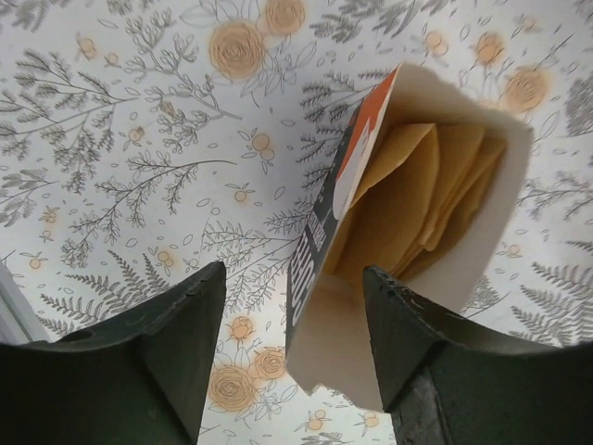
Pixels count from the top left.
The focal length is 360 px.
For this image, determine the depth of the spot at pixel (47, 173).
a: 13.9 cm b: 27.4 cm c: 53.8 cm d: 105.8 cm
b: 27.4 cm
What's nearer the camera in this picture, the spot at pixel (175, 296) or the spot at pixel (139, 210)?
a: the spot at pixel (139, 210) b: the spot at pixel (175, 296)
b: the spot at pixel (175, 296)
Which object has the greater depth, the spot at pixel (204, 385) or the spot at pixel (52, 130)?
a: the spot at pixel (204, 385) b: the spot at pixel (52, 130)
b: the spot at pixel (52, 130)
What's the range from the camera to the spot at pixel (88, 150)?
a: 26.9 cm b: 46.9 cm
a: 26.9 cm
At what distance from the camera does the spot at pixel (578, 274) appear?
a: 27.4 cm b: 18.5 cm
a: 27.4 cm
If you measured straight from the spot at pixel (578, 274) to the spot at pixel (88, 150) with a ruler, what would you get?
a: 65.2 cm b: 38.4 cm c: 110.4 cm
b: 38.4 cm
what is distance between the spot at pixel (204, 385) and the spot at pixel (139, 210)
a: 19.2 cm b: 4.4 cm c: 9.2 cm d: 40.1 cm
a: 19.2 cm
